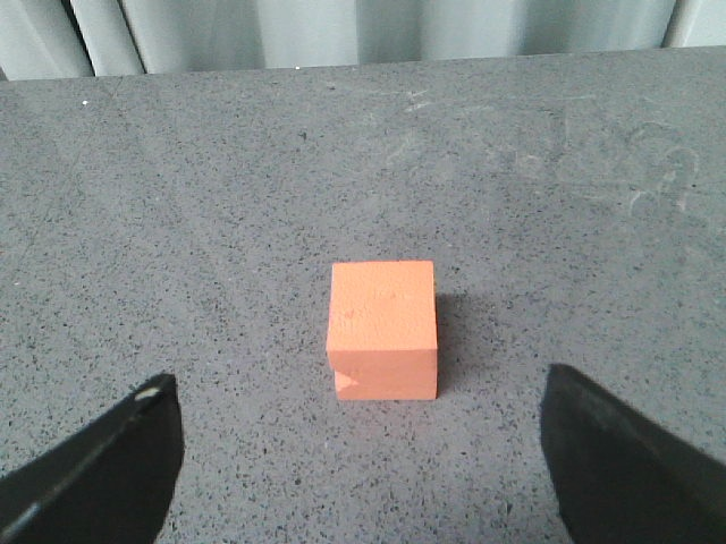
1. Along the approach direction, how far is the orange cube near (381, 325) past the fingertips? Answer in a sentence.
Along where the gripper points, the separation between its tips and the orange cube near (381, 325) is 6.6 inches.
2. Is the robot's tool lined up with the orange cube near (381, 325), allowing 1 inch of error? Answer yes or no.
No.
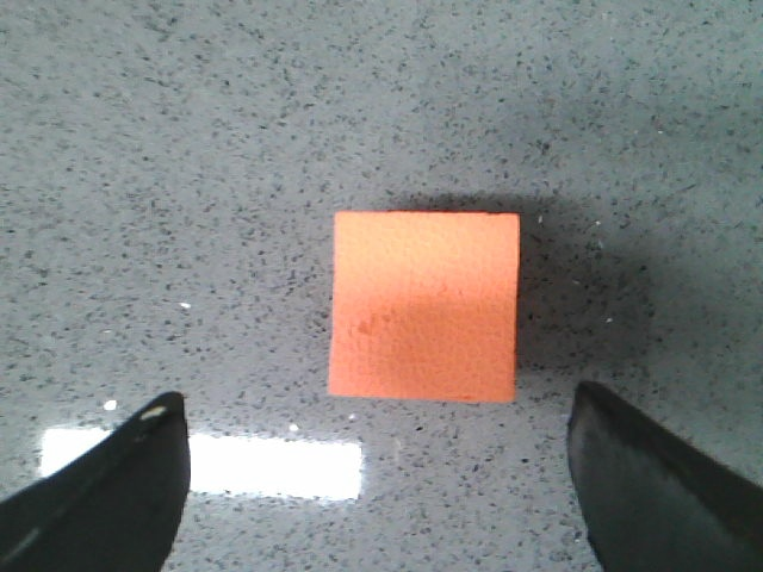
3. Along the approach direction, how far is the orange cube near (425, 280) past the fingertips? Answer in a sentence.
Along where the gripper points, the separation between its tips and the orange cube near (425, 280) is 3.1 inches.
